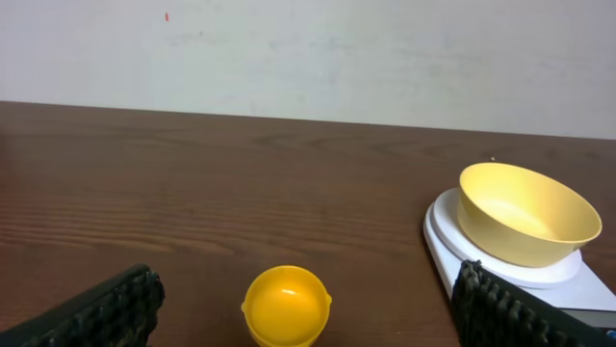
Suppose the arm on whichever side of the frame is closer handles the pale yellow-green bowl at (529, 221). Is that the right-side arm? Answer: yes
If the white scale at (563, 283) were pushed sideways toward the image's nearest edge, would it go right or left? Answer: right
